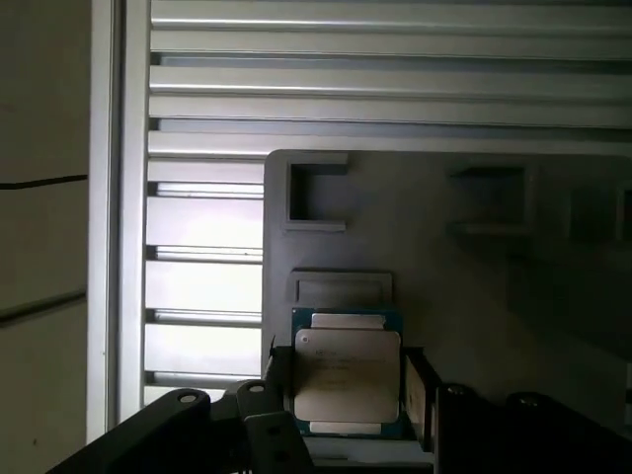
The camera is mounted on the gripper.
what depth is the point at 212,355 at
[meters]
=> Roughly 0.243 m
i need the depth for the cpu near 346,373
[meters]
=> Roughly 0.154 m
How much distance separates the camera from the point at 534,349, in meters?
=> Roughly 0.231 m
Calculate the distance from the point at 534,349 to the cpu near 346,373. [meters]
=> Roughly 0.142 m
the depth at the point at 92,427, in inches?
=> Roughly 9.6 in
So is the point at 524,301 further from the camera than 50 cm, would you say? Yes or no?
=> No
